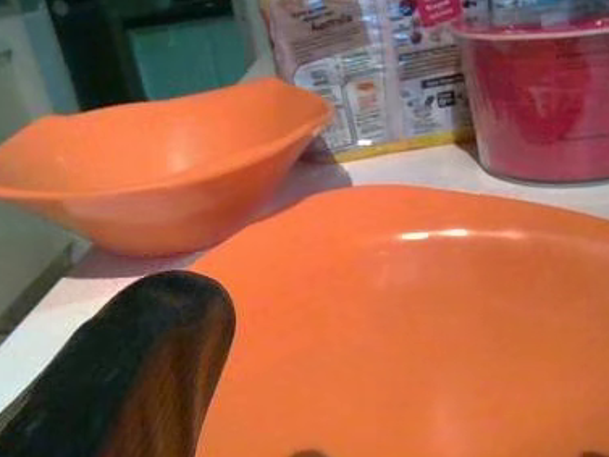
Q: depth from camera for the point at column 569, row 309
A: Looks like 23.3 cm.
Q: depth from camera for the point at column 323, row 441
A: Looks like 19.8 cm.
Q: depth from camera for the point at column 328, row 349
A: Looks like 24.5 cm.
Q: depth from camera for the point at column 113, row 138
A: Looks like 43.6 cm.
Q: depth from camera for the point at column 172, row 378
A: Looks like 8.2 cm.
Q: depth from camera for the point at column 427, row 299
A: Looks like 26.2 cm.
